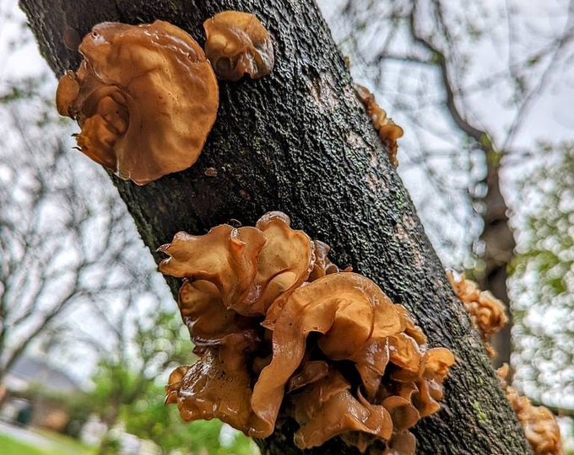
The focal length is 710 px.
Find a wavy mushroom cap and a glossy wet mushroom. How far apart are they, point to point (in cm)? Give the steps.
Wavy mushroom cap: at (140, 99), depth ≈ 27.7 cm
Glossy wet mushroom: at (298, 340), depth ≈ 27.6 cm
Difference in the image plane ≈ 11.2 cm
Depth difference = 27.7 − 27.6 = 0.1 cm
Distance = √(difference in the image plane² + depth difference²) = √(11.2² + 0.1²) = 11.2 cm
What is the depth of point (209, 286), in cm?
27.8
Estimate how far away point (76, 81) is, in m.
0.28
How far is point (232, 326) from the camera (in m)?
0.28
